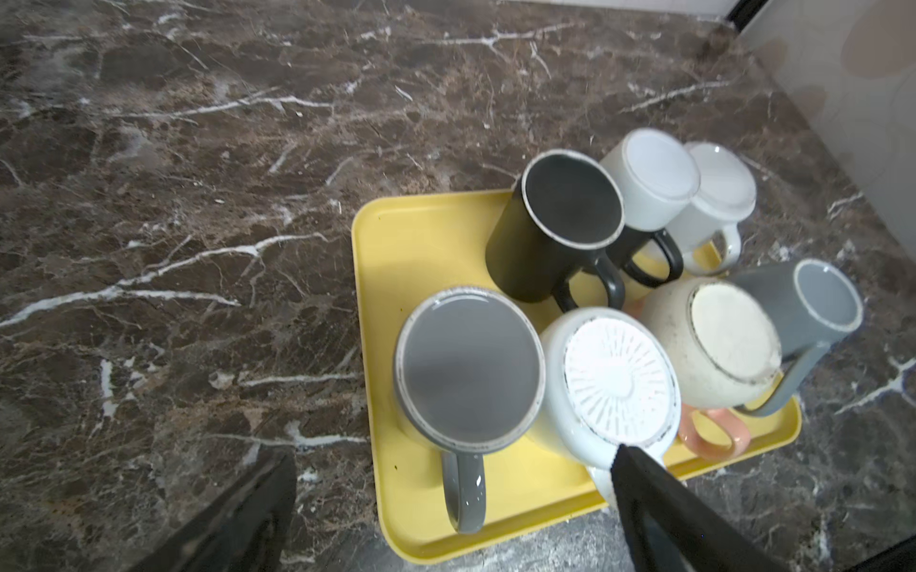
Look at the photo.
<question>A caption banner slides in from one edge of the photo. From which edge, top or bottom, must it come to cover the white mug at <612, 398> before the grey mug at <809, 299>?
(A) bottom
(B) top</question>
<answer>(A) bottom</answer>
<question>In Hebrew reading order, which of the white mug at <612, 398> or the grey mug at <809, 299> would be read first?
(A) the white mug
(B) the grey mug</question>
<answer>(B) the grey mug</answer>
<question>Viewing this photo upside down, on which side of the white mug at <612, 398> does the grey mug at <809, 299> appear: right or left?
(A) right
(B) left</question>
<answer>(B) left</answer>
